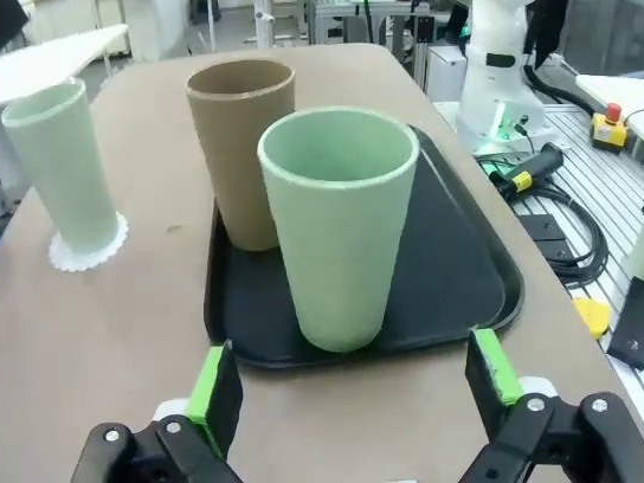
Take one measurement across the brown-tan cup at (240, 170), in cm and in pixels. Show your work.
Physical size ≈ 16.2 cm
Opposite edges: (240, 60), (240, 248)
Size in pixels = 248 − 60 = 188 px
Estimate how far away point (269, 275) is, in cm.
35.5
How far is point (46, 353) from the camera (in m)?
0.269
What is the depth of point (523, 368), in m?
0.289
